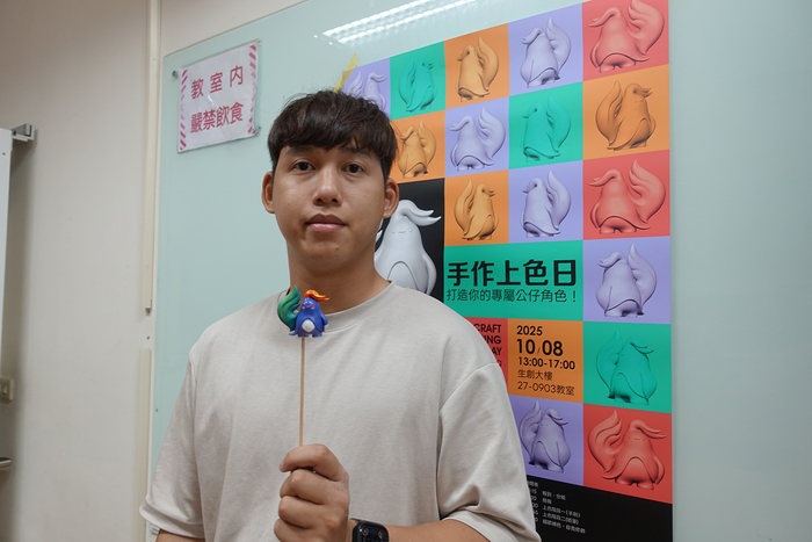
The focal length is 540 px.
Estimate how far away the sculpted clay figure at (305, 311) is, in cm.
49.0
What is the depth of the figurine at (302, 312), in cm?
49.0
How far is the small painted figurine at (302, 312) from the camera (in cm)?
49.0
